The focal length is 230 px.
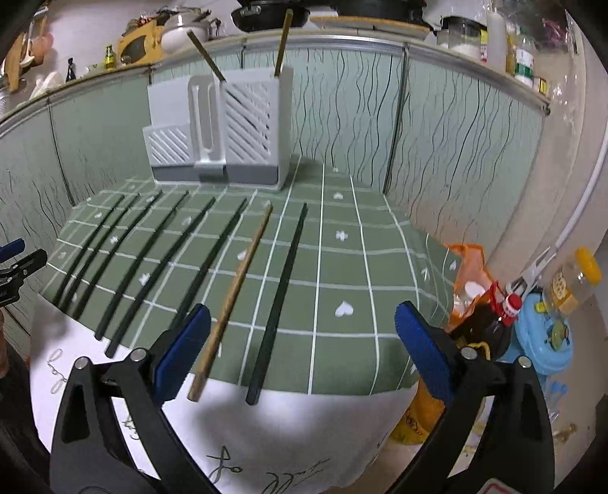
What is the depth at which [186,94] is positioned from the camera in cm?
26.6

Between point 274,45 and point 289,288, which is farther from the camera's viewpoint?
point 274,45

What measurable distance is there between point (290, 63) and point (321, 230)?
51.7cm

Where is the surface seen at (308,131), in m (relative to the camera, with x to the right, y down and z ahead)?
(0.019, -0.312, 0.602)

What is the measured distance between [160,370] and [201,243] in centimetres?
19.6

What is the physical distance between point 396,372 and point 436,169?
54.8cm

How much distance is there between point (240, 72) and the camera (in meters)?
0.291

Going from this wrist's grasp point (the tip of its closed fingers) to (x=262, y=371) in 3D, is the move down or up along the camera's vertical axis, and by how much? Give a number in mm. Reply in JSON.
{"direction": "down", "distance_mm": 53}

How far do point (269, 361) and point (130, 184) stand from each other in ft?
1.439

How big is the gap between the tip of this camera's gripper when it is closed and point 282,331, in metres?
0.054

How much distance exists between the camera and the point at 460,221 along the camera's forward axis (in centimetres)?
57.7

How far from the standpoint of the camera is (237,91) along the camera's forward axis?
245 millimetres

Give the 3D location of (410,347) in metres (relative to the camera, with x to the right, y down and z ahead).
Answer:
(0.050, 0.049, 0.092)

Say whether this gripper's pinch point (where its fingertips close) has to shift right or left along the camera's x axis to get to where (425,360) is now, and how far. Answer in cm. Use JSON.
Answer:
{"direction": "right", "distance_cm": 4.9}

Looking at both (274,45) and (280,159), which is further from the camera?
(274,45)

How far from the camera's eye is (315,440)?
0.109m

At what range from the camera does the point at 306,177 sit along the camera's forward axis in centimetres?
38.6

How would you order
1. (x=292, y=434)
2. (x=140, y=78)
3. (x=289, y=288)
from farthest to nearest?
(x=140, y=78), (x=289, y=288), (x=292, y=434)

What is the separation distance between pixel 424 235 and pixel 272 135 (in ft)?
0.772

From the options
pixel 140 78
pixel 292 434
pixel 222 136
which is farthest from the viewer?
pixel 140 78

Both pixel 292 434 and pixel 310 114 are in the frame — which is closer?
pixel 292 434

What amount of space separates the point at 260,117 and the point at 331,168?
189mm

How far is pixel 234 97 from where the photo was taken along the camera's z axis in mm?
253

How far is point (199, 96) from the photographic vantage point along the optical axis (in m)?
0.255

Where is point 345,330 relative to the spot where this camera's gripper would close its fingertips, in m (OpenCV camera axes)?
(0.034, 0.032, 0.043)

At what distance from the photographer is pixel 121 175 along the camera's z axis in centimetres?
67.2

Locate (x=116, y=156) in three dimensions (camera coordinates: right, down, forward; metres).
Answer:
(-0.689, -0.322, 0.622)
